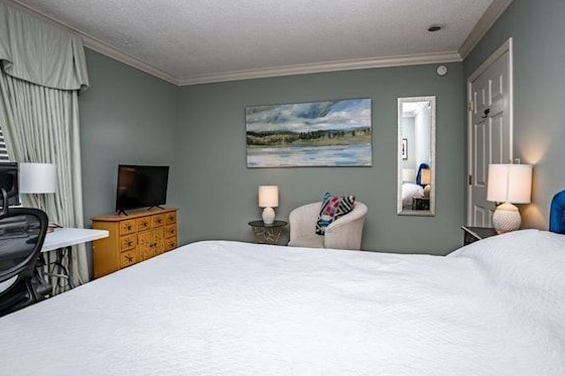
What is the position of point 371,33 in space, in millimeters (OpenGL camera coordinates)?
(899, 1564, -3313)

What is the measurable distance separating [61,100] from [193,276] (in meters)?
2.64

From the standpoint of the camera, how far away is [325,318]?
100cm

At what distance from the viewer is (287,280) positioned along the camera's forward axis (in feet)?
4.46

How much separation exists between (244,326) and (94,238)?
2.14 meters

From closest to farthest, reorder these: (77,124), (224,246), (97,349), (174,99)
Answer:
(97,349) → (224,246) → (77,124) → (174,99)

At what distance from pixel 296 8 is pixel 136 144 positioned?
252 centimetres

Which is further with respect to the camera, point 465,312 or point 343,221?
point 343,221

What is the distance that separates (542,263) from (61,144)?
3576 millimetres

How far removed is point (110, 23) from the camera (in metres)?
3.08

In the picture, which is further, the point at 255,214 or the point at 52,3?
the point at 255,214

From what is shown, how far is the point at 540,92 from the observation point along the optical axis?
82.7 inches

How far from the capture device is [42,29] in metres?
2.86

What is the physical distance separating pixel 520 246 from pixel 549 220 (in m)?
0.91

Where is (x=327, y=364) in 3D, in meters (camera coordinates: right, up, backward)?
(0.10, -0.40, -0.76)

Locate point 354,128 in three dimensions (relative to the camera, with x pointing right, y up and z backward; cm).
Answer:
(92, 76, -421)

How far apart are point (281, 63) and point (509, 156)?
2.79 metres

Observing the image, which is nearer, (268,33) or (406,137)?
(268,33)

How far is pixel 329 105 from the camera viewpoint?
4.29 metres

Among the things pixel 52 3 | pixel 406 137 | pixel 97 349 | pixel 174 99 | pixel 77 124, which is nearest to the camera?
pixel 97 349

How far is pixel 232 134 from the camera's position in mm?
4742

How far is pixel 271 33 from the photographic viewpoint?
3313 mm

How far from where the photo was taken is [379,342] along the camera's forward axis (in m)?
0.85
